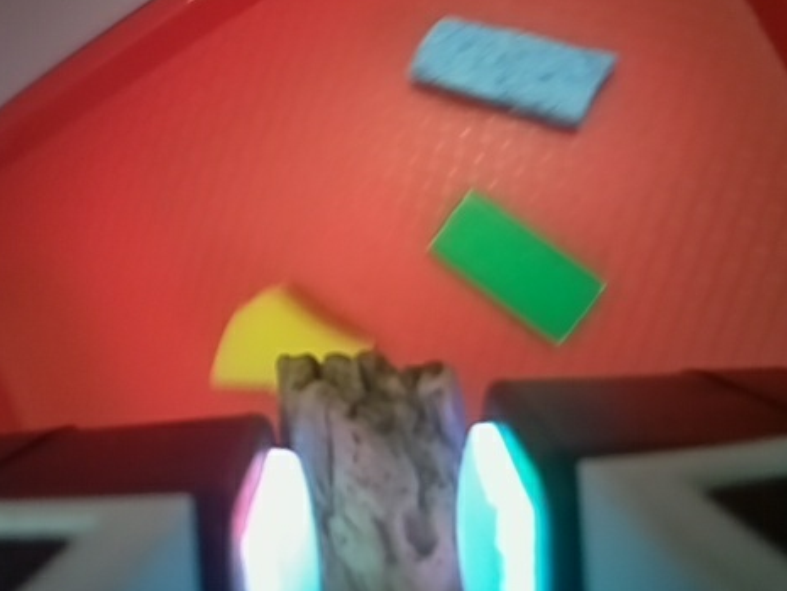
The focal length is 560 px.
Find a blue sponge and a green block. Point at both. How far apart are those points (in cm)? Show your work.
Blue sponge: at (537, 77), depth ≈ 21.1 cm
Green block: at (496, 251), depth ≈ 21.6 cm
Difference in the image plane ≈ 6.8 cm
Depth difference = 21.6 - 21.1 = 0.5 cm
Distance = √(difference in the image plane² + depth difference²) = √(6.8² + 0.5²) = 6.8 cm
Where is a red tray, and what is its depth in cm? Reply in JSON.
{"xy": [236, 144], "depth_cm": 25.0}
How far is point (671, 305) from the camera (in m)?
0.215
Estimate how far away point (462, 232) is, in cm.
21.8
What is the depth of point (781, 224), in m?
0.206
